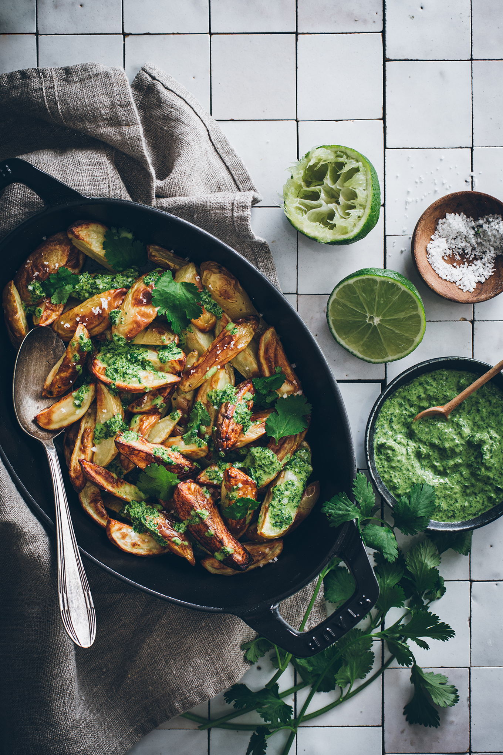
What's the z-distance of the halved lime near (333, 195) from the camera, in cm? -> It's roughly 39.2 centimeters from the lens.
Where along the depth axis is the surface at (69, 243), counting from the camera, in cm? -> Estimated at 36.3 centimeters.
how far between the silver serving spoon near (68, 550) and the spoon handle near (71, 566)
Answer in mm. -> Roughly 10 millimeters in a straight line.
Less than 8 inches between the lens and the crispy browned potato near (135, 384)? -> no
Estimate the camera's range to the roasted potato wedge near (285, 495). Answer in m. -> It's roughly 0.354 meters from the lens.
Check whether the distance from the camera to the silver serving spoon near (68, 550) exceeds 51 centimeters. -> no
